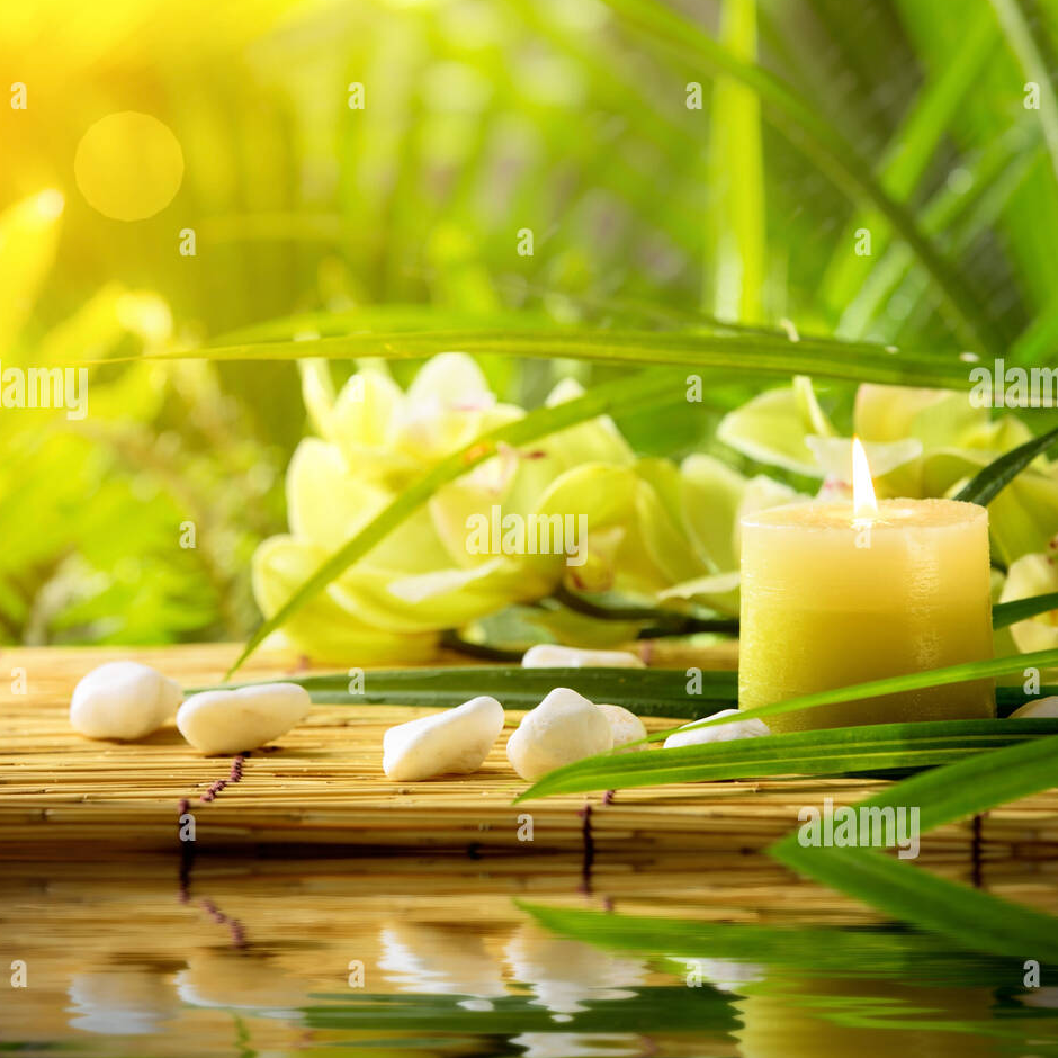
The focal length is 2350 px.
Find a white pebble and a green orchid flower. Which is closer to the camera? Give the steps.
White pebble: at (240, 717), depth ≈ 56.4 cm
Green orchid flower: at (458, 523), depth ≈ 65.1 cm
Comparison: 56.4 < 65.1
Closer: white pebble
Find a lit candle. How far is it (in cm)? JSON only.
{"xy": [863, 604], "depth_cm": 53.7}
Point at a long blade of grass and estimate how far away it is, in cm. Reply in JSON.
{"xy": [803, 754], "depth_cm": 49.5}
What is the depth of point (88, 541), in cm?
87.3
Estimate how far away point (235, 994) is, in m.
0.443
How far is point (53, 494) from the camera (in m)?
0.845
